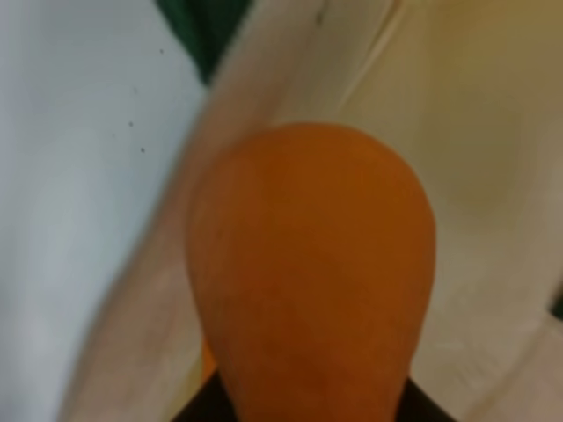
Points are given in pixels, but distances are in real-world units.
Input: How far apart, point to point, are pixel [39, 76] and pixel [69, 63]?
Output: 2.3 cm
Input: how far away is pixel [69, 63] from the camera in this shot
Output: 30.5 cm
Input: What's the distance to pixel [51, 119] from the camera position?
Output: 31.5 cm
